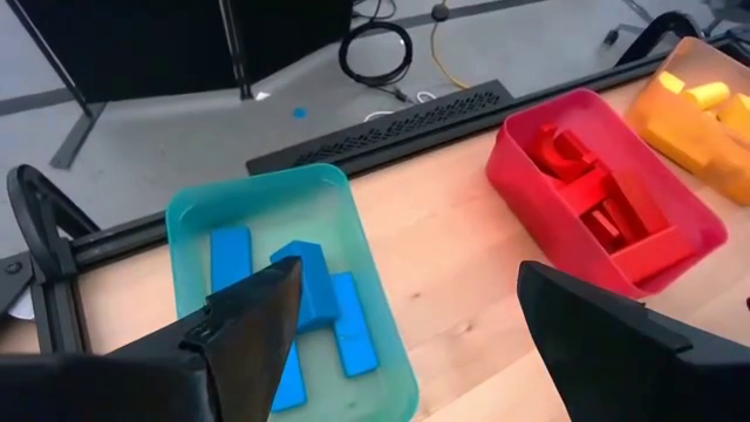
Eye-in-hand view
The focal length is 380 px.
Q1. If a tracker's offset is estimated x minus true x (rightward positive), and it put the estimate on the red block at pixel x=662, y=250 when the truth was the blue block at pixel x=349, y=326, is the offset positive or negative?
[1] positive [2] negative
A1. [1] positive

Q2. If a horizontal line sweeps up the photo from its bottom edge, which would it touch first, the red block at pixel x=662, y=250 or the blue block at pixel x=349, y=326?
[1] the red block [2] the blue block
A2. [2] the blue block

Q3. Relative to the gripper in the camera image, which side does the red block at pixel x=662, y=250 occupy, left or right?
[1] left [2] right
A3. [2] right

Q4. Which of the blue block at pixel x=349, y=326 or the red block at pixel x=662, y=250 would a wiper moving downward from the image's top border reach sooner?
[1] the blue block [2] the red block
A4. [2] the red block

